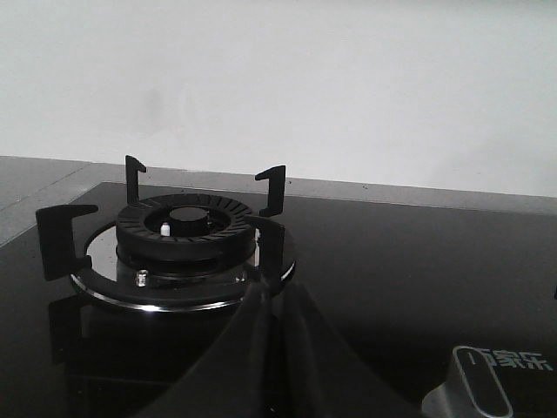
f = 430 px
- What distance is the surface at x=217, y=318 from the camera at? (in centimetres) Tell me briefly.
- 27.7 centimetres from the camera.
- The surface at x=39, y=43 is further than the surface at x=478, y=361 by how much? (in centimetres) Answer in a sentence.
- That's about 35.8 centimetres.
- The surface at x=46, y=51 or the surface at x=481, y=373: which one is farther away from the camera? Answer in a sentence.
- The surface at x=46, y=51, it's more distant.
- From where this photo was taken, how far away is the surface at x=199, y=63? (in centimetres) Tell me briefly.
- Roughly 55.7 centimetres from the viewpoint.
- Camera-to-surface at x=405, y=99 range? (in centimetres) Tell me briefly.
- Maybe 56.7 centimetres.
- Now find how far the surface at x=405, y=99 is from the surface at x=481, y=373. (in centimetres) Tell me briefly.
- Around 43.4 centimetres.
